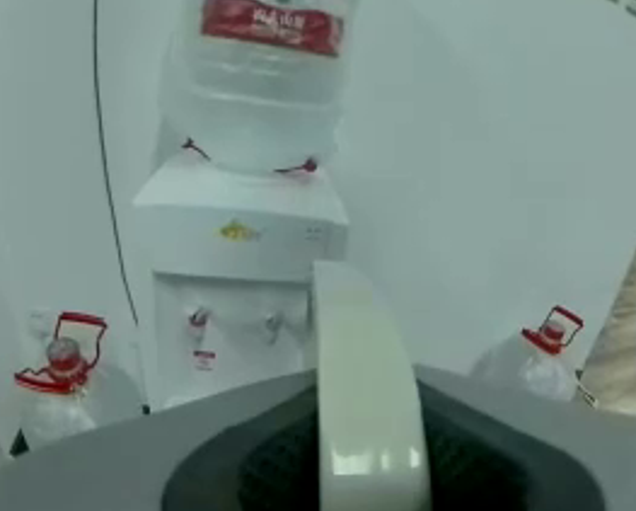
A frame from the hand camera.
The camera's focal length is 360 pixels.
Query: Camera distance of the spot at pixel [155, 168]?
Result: 677 millimetres.
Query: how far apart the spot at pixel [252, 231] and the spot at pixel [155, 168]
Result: 329 millimetres.
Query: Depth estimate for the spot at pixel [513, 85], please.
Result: 702 millimetres.
